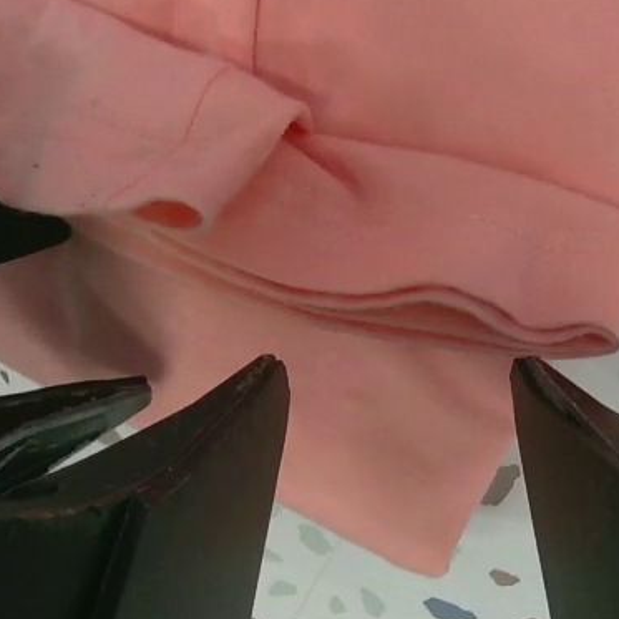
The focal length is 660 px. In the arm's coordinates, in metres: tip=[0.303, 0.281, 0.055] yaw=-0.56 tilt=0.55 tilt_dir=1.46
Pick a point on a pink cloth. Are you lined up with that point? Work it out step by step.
Pink cloth: pixel (354, 130)
Spot straight below the gripper: (416, 335)
Gap right in the image ~ -0.021 m
Gap up in the image ~ 0.048 m
Image right, in the arm's axes = (cos(yaw), sin(yaw)) = (cos(-0.56), sin(-0.56)) = (0.847, -0.531)
Image up, in the arm's axes = (-sin(yaw), cos(yaw)) = (0.531, 0.847)
Move = gap right * image right + gap up * image up = -0.021 * (0.847, -0.531) + 0.048 * (0.531, 0.847) = (0.008, 0.052) m
Goal = tip + move = (0.303, 0.281) + (0.008, 0.052) = (0.311, 0.333) m
Distance to move = sqrt(0.008**2 + 0.052**2) = 0.053 m
Lined up (within 0.02 m)? 0.053 >= 0.02, so no
